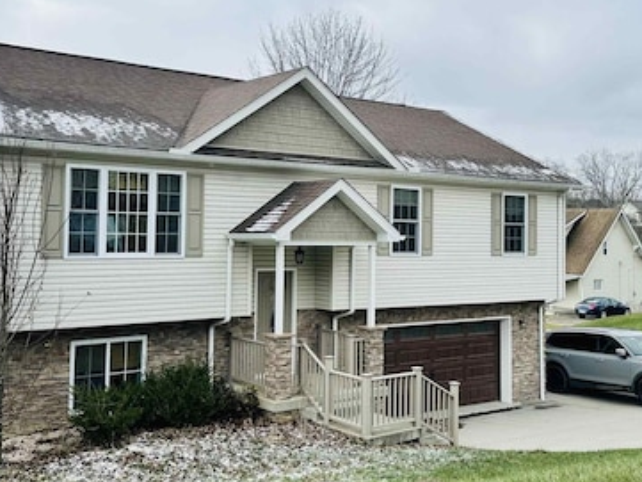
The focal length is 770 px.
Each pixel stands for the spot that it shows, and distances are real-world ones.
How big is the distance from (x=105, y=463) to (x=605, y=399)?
13.3m

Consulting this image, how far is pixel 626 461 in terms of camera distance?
9046mm

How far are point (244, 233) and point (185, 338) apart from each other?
2.23 meters

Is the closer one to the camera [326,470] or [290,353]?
[326,470]

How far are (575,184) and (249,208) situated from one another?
9167 mm

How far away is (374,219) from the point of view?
1501 centimetres

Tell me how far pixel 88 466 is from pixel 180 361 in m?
3.50

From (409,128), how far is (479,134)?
8.19 feet

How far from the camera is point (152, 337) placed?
13.9 meters

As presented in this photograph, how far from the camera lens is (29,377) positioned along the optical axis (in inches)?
495

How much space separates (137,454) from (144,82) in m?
7.91

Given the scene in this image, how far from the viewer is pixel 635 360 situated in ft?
59.5

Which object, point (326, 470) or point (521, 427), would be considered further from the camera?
point (521, 427)

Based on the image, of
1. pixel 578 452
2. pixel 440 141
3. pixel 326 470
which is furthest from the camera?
pixel 440 141

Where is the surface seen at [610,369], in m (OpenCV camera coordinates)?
(6.98, 3.07, 18.82)

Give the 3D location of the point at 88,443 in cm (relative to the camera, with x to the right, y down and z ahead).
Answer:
(-357, 309, 1194)

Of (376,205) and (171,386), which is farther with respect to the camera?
(376,205)

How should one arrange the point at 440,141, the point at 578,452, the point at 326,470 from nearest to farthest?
1. the point at 326,470
2. the point at 578,452
3. the point at 440,141

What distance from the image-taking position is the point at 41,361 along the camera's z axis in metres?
12.7

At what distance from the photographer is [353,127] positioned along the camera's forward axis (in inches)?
630

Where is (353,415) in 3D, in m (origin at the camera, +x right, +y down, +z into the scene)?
(0.54, 2.95, 13.28)

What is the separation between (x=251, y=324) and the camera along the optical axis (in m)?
15.0

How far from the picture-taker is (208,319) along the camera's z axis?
14.2m
